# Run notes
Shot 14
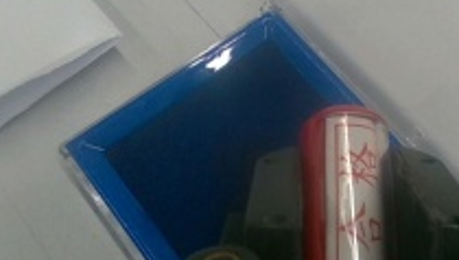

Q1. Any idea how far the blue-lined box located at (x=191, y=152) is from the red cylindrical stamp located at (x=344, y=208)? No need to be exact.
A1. 7 cm

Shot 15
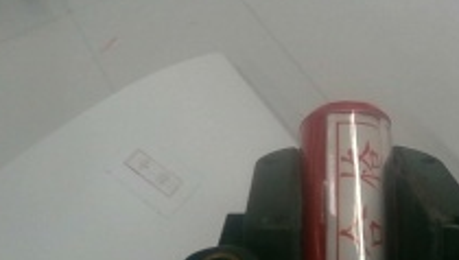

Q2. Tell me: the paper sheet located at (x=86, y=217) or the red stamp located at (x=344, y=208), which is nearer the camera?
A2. the red stamp

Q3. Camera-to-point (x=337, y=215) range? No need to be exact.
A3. 9 cm

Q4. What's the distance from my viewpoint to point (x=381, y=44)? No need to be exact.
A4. 26 cm

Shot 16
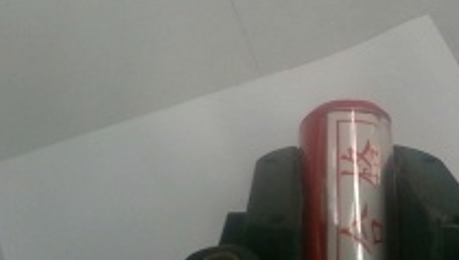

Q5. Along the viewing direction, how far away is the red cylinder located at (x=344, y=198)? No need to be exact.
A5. 9 cm

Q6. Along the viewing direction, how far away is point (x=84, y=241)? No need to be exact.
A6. 14 cm

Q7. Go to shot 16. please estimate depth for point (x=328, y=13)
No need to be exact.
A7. 16 cm

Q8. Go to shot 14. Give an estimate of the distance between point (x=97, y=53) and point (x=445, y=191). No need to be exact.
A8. 13 cm

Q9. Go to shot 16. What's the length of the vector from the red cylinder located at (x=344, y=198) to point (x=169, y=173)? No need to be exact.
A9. 7 cm

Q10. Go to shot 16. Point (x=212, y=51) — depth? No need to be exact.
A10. 16 cm

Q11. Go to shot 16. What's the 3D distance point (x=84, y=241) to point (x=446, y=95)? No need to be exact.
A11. 12 cm

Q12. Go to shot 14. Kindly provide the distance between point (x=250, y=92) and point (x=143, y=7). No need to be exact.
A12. 6 cm

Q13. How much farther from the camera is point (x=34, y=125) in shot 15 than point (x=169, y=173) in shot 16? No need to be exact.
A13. 12 cm

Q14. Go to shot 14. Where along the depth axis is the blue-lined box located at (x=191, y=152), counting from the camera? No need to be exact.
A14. 15 cm

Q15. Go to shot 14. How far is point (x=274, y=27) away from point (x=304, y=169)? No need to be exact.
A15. 8 cm

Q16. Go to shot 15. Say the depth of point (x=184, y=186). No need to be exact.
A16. 21 cm

